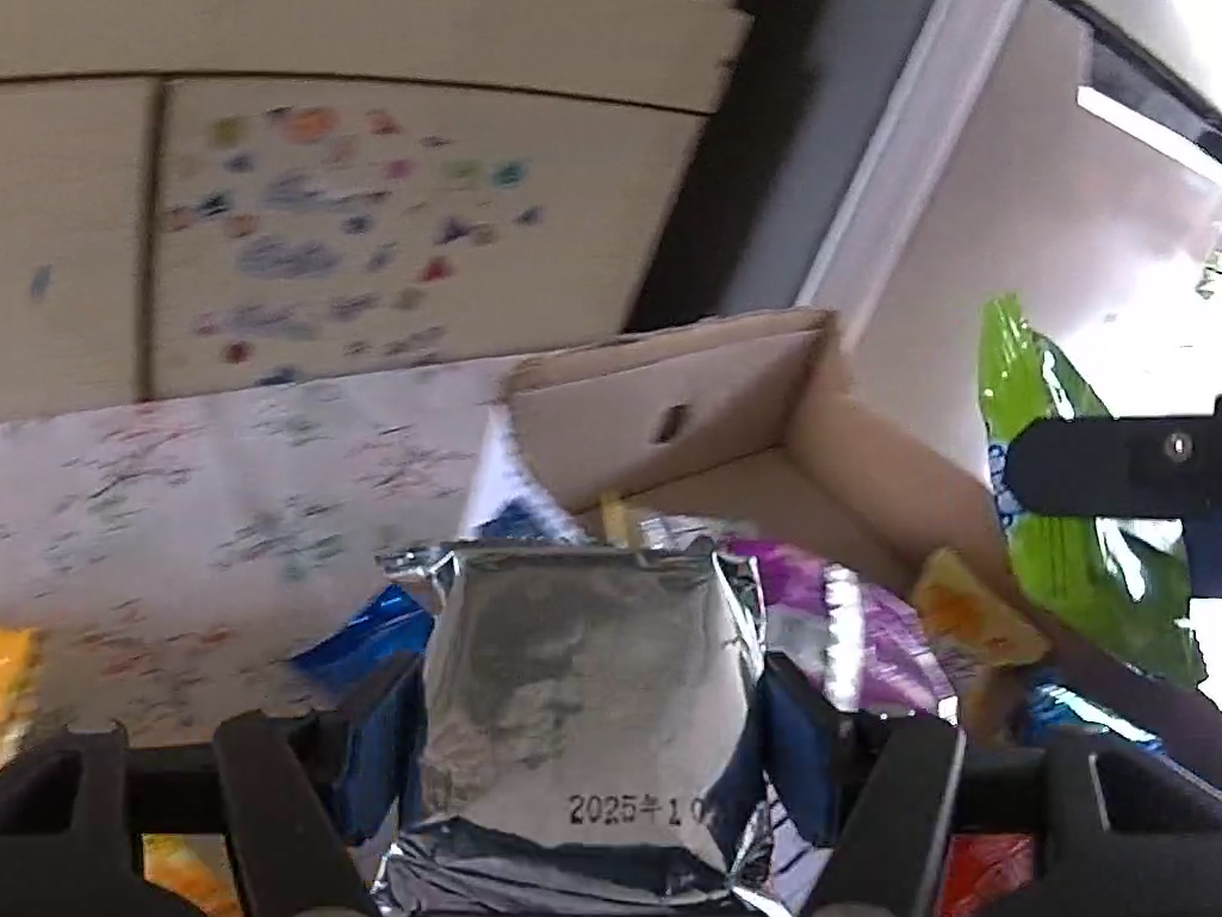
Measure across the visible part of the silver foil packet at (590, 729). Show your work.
Real span ~ 4.9 cm
Opposite edges: (423, 729), (758, 729)
Span in the image = 758 - 423 = 335 px
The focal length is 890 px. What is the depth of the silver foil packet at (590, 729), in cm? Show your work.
Distance from the camera = focal length * real span / span in the image = 890 * 4.9 / 335 = 13.0 cm
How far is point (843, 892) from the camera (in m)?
0.065
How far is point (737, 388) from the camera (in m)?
0.386
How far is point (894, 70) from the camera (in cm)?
42.0
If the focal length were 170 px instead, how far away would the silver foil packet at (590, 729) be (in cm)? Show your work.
Distance from the camera = focal length * real span / span in the image = 170 * 4.9 / 335 = 2.5 cm
